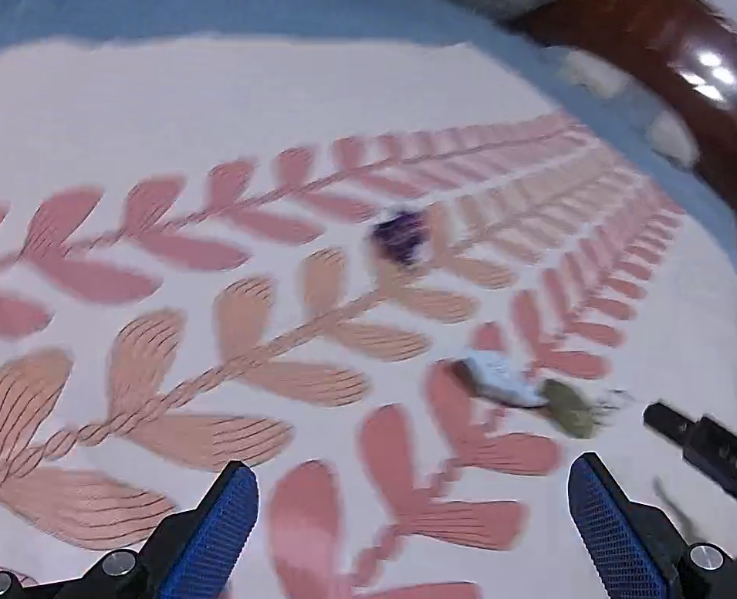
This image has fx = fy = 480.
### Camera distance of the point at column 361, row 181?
43.7 cm

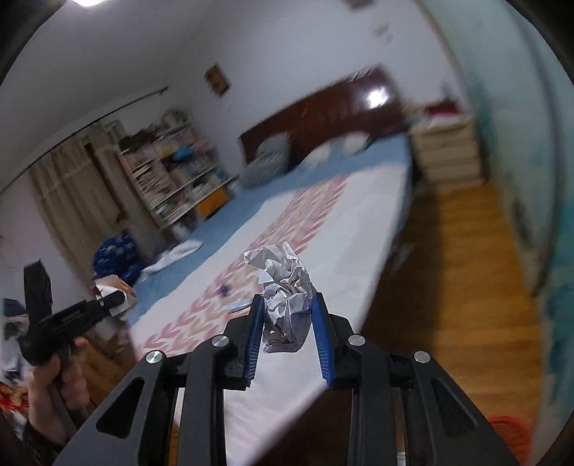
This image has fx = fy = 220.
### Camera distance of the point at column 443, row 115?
112.2 cm

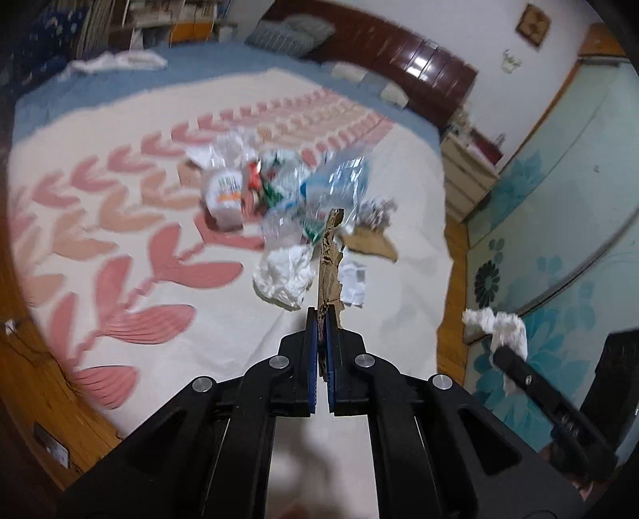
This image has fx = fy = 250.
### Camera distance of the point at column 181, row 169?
31.5 cm

